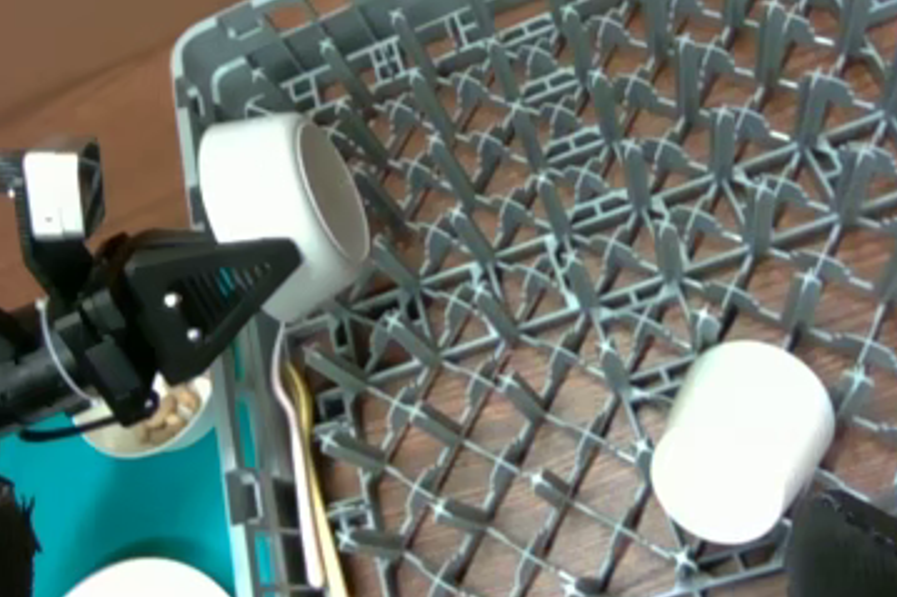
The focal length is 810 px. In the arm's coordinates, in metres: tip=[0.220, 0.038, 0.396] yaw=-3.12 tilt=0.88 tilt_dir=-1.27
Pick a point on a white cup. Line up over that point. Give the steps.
White cup: at (750, 425)
Going straight down, the gripper lands at: (633, 571)
Offset right in the picture ≈ 0.062 m
Offset up in the picture ≈ 0.059 m
Picture right, in the arm's axes = (cos(yaw), sin(yaw)) = (cos(-3.12), sin(-3.12)) = (-1.000, -0.022)
Picture up, in the arm's axes = (-sin(yaw), cos(yaw)) = (0.022, -1.000)
Move = offset right × picture right + offset up × picture up = 0.062 × (-1.000, -0.022) + 0.059 × (0.022, -1.000) = (-0.061, -0.060) m
New position = tip + move = (0.220, 0.038) + (-0.061, -0.060) = (0.159, -0.022) m
Distance to move = √((-0.061)² + (-0.060)²) = 0.086 m
Lined up before the move (within 0.02 m)? 0.086 ≥ 0.02, so no
